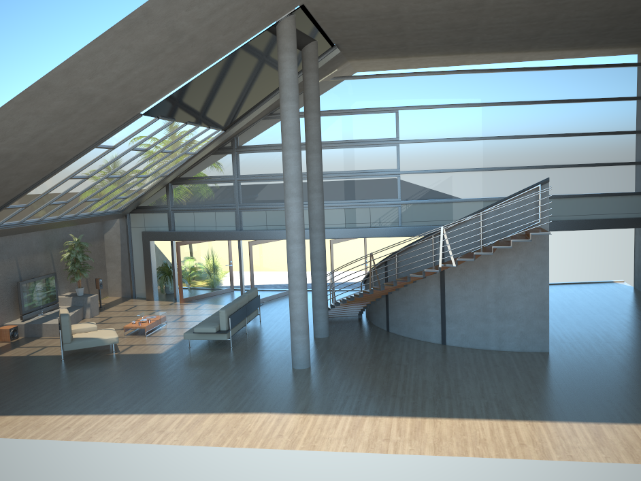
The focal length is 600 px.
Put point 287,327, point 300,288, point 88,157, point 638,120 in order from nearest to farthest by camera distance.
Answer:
point 300,288
point 88,157
point 287,327
point 638,120

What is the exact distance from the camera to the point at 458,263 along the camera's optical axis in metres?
11.9

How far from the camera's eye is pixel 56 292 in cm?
1732

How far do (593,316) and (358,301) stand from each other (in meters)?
6.26

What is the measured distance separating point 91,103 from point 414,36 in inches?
310

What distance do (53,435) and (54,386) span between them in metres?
2.53

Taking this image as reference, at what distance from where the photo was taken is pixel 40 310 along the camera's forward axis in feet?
54.5

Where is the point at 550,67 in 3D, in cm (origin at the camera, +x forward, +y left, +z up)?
(1723, -661, 498)

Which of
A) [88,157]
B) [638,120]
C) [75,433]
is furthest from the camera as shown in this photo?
[638,120]

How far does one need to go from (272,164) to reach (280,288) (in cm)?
403

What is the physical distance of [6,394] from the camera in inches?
449

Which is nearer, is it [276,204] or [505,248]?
[505,248]

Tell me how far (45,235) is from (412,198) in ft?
35.2

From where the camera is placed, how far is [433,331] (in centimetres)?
1357

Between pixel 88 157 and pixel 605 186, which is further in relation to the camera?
pixel 605 186

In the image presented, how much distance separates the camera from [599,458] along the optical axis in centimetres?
796

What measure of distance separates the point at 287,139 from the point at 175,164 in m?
6.97

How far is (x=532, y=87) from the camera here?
17393 mm

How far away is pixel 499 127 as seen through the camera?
1749 centimetres

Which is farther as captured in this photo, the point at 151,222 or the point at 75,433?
the point at 151,222

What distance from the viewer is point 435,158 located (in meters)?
17.6

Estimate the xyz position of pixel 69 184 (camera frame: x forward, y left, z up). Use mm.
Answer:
(13874, 5760, 1295)

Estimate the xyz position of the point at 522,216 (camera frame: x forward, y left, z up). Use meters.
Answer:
(12.37, -4.16, 0.49)
